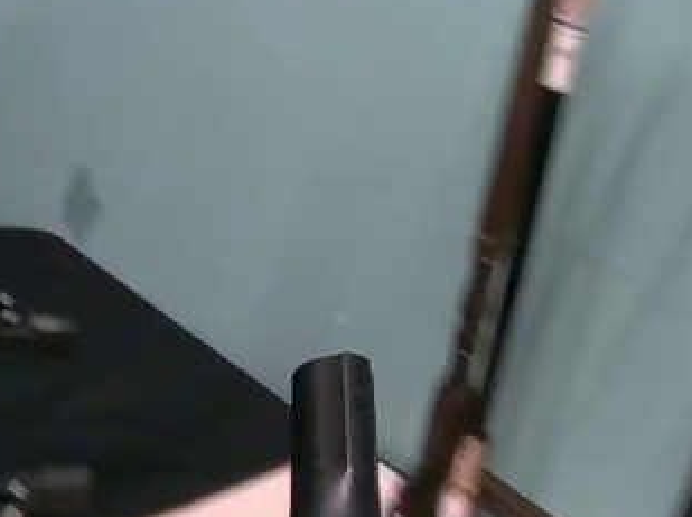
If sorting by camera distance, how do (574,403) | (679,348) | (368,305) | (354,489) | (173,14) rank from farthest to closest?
(173,14), (368,305), (574,403), (679,348), (354,489)

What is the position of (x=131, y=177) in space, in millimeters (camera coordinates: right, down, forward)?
(-166, -62, 672)

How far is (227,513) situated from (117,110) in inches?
13.61

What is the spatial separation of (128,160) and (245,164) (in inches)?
5.28

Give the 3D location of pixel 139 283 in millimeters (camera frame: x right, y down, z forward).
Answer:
(-163, 20, 687)

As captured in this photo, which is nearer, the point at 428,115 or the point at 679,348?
the point at 679,348

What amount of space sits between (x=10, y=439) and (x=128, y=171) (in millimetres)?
261

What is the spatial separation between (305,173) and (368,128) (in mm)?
58

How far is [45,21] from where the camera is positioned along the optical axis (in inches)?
28.27

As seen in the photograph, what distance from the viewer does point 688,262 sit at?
0.399 m

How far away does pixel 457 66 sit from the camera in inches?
18.26

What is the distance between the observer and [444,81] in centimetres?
47.0

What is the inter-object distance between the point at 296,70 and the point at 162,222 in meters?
0.181

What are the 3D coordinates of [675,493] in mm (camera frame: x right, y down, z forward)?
(154, 110, 414)

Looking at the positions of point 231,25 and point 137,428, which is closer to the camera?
point 137,428

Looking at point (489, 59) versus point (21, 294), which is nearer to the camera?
point (489, 59)

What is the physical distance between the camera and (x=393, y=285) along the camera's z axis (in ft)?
1.691

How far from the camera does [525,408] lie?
18.40 inches

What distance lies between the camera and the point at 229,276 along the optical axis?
0.611 m

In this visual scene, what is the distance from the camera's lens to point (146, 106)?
64.4 centimetres

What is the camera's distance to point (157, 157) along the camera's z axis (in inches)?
25.43

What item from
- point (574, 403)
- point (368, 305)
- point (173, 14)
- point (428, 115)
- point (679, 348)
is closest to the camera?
point (679, 348)

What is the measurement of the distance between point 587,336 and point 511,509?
0.116m
